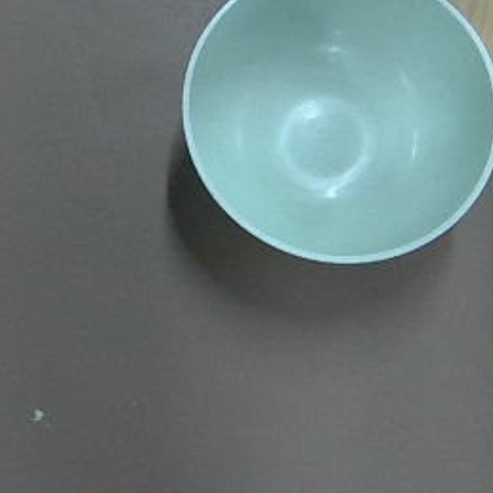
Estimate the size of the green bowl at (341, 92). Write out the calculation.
Actual size ~ 13.5 cm
Edges: (230, 0), (453, 223)
Size in pixels = sqrt((453 - 230)**2 + (223 - 0)**2) = 315 px
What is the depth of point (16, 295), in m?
0.43
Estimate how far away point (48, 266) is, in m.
0.43
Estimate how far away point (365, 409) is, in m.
0.41
